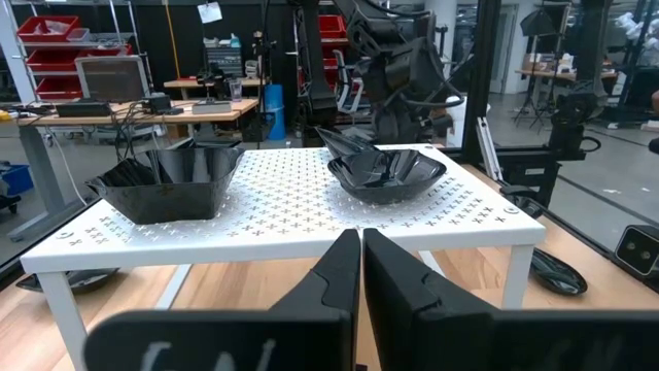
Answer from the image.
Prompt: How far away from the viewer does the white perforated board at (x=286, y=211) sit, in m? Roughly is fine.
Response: Approx. 0.24 metres

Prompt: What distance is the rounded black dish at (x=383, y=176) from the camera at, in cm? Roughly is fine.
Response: Approx. 27 centimetres

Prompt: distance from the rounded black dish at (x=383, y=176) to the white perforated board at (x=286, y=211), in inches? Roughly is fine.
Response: Approx. 3 inches

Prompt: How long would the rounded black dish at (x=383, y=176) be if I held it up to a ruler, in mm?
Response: Approx. 77 millimetres

